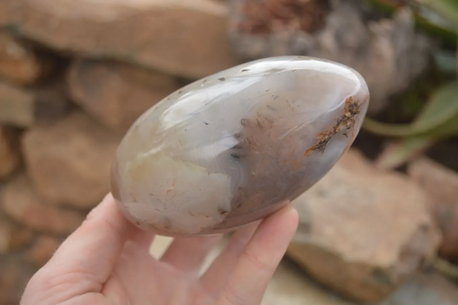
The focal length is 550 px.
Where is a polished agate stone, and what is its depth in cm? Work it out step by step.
Location: (237, 144)
Opposite edges: (116, 199), (365, 84)
Size in the image = sqrt((365 - 116)**2 + (199 - 84)**2) = 274 px
True size ~ 12.0 cm
Distance from the camera = focal length * true size / size in the image = 550 * 12.0 / 274 = 24.1 cm
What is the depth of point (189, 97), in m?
0.243
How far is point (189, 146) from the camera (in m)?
0.236
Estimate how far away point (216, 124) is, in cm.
23.5
